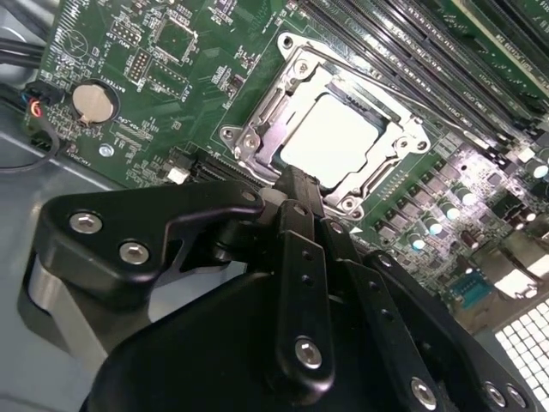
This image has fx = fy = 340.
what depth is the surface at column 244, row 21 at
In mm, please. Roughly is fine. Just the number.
162

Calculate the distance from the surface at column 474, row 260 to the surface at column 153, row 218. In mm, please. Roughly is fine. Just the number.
231

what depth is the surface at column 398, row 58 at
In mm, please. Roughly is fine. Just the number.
169

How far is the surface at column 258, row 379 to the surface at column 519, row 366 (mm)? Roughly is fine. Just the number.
219

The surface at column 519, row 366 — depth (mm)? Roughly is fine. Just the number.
204

